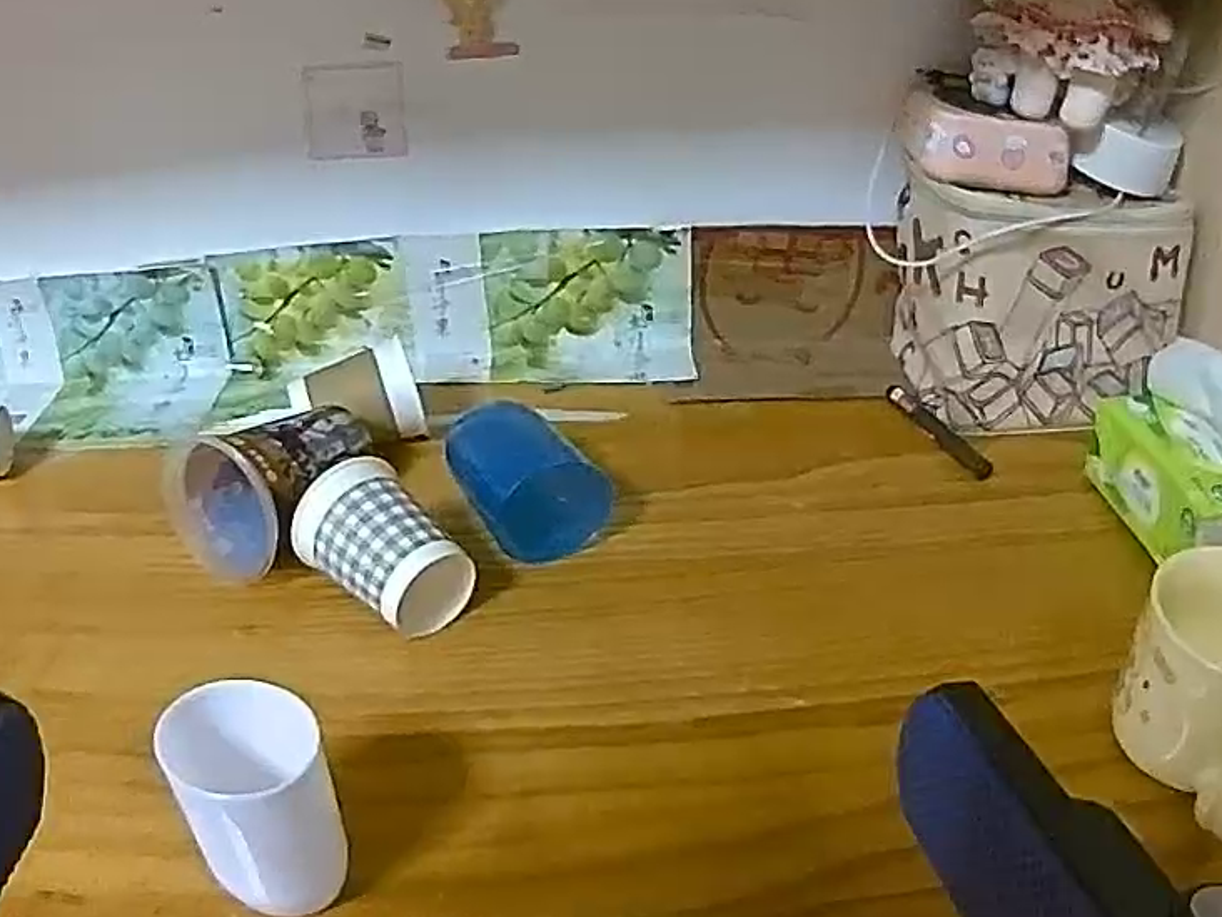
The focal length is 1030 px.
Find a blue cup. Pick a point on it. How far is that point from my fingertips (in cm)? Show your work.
Where the fingertips would meet: at (484, 682), depth: about 12.9 cm
Blue cup: at (538, 495), depth: about 56.2 cm
Ahead = object depth - fingertip depth = 56.2 - 12.9 = 43.3 cm
Right of the fingertips: about 3.3 cm
Down from the fingertips: about 1.7 cm
Total distance = sqrt(ahead^2 + right^2 + down^2) = sqrt(43.3^2 + 3.3^2 + 1.7^2) = 43.5 cm
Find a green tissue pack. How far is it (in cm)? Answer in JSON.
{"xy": [1169, 471], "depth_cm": 48.0}
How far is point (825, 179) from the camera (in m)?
0.716
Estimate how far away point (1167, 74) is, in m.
0.541
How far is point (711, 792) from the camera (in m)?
0.422
